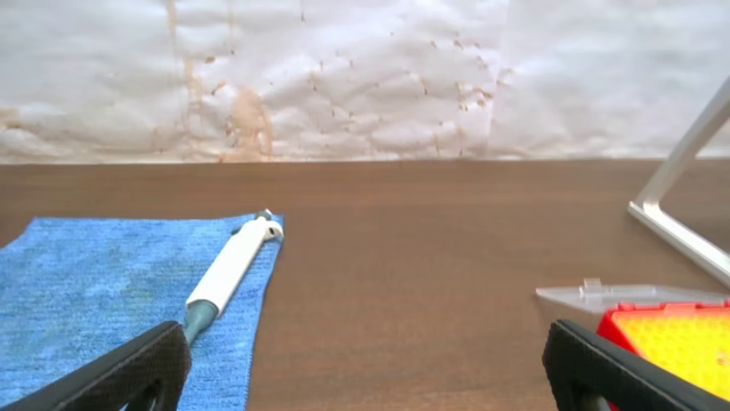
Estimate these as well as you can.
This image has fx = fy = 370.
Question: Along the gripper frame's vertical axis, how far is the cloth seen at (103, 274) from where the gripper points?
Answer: down 14.6 cm

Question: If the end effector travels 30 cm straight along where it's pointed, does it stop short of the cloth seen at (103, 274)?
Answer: no

